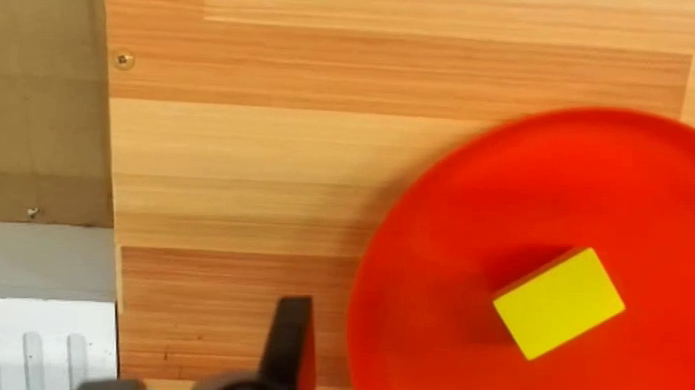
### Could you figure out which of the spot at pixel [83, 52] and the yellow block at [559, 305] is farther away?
It's the spot at pixel [83, 52].

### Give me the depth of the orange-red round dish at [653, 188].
It's roughly 0.294 m from the lens.

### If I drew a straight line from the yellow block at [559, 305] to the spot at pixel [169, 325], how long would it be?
Estimated: 0.165 m.

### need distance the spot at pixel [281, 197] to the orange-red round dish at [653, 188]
Best guess: 0.152 m.

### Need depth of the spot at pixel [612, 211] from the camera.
The spot at pixel [612, 211] sits about 0.299 m away.

